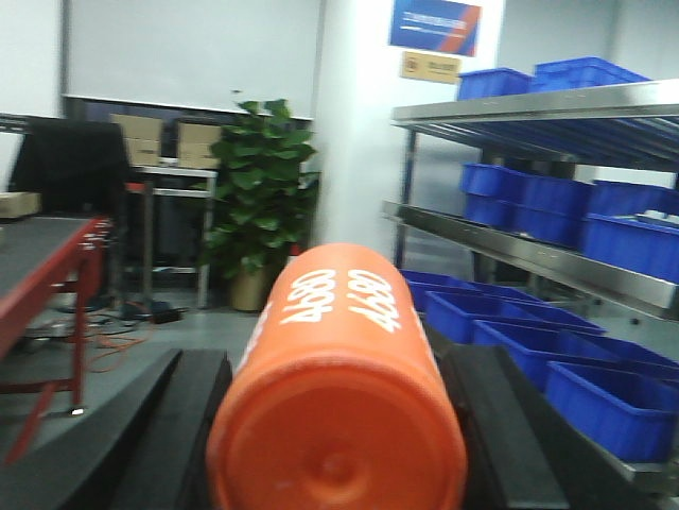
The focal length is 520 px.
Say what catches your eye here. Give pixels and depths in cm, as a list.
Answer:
- orange cylinder [337, 362]: 8.2 cm

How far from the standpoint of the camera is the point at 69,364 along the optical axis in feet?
9.156

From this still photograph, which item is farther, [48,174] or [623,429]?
[48,174]

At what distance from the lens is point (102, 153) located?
268.7cm

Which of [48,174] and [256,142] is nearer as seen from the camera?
[48,174]

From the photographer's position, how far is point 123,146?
8.955 feet

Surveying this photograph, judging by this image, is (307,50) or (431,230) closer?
(431,230)

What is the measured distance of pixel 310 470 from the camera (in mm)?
84

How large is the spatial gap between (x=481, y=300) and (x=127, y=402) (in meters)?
3.055

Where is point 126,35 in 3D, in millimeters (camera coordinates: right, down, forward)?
(-1449, -1415, 3817)

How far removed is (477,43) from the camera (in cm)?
323.5

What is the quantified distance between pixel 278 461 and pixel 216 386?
0.059 feet

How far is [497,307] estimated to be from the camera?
118.10 inches

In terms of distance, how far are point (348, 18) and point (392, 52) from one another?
1.435 feet

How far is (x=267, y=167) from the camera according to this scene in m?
3.656

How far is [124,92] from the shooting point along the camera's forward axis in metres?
3.881

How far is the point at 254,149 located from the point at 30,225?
1.577 m

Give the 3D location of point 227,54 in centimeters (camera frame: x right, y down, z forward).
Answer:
(-75.7, -134.1, 399.6)
